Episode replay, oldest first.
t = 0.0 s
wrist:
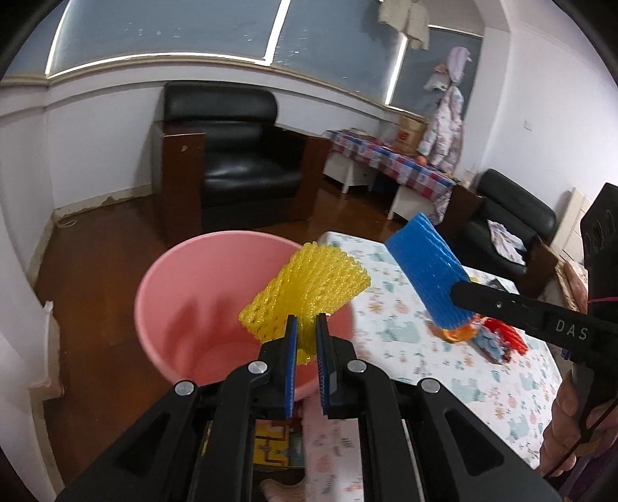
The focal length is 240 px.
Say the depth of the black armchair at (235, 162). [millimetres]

1140mm

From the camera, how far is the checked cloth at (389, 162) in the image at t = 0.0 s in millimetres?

1694mm

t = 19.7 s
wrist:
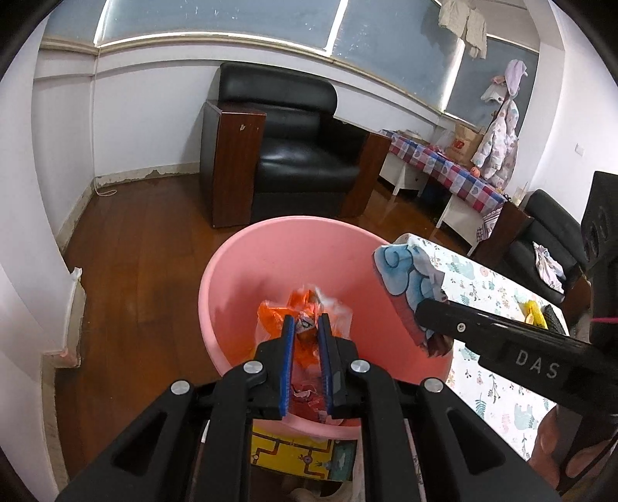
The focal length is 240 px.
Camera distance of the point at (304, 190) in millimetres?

1104mm

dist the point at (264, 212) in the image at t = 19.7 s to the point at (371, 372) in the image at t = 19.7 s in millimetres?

1094mm

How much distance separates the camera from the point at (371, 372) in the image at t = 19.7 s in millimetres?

74mm

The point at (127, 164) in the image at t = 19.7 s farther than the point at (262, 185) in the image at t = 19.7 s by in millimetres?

193mm

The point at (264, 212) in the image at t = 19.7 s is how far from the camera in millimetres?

1108mm

